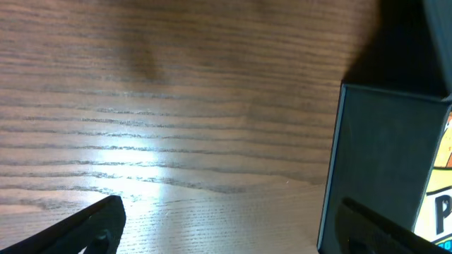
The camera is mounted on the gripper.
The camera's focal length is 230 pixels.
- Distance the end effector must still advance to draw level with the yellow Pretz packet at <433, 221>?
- 1.4 inches
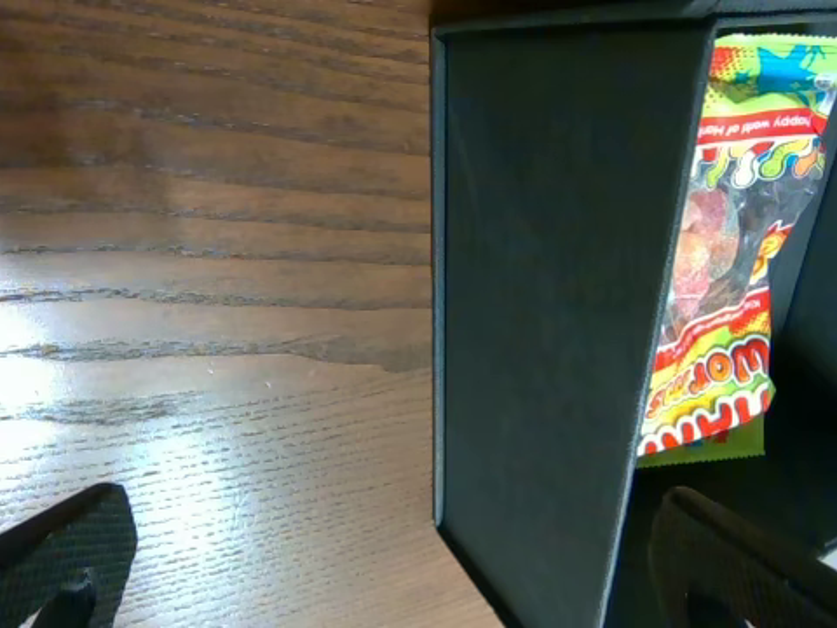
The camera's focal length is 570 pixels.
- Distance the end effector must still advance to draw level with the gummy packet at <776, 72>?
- 4.9 inches
